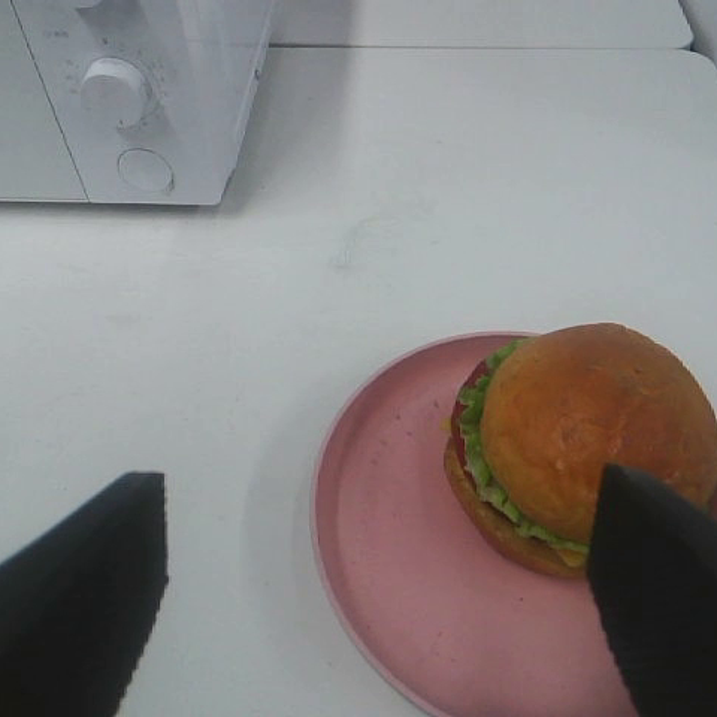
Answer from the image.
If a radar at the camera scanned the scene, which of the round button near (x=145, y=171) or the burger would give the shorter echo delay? The burger
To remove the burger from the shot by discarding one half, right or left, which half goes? Right
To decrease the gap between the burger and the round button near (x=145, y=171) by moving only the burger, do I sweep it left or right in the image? Left
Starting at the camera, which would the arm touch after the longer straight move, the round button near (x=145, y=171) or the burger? The round button
